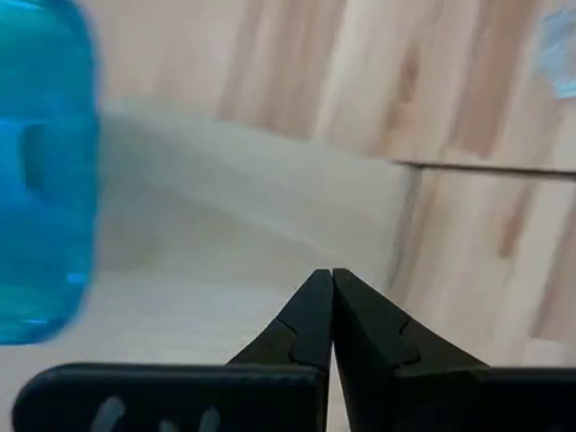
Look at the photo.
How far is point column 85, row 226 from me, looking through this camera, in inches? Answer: 6.1 in.
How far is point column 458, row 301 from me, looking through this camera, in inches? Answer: 10.9 in.
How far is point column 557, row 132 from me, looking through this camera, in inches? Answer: 11.1 in.
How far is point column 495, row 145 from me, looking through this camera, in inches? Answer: 10.5 in.
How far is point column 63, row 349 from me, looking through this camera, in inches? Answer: 6.4 in.
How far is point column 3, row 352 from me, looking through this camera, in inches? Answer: 6.1 in.
